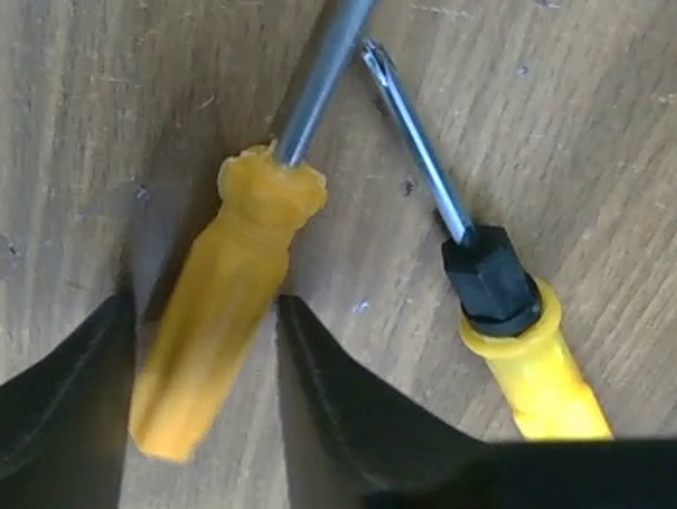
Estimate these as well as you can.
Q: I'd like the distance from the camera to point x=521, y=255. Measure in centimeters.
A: roughly 15.5 centimeters
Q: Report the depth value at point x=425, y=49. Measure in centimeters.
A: roughly 12.4 centimeters
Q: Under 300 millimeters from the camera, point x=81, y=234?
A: yes
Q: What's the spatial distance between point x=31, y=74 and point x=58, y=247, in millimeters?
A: roughly 35 millimeters
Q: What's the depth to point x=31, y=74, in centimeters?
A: roughly 11.5 centimeters
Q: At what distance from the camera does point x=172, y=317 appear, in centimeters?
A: roughly 14.2 centimeters
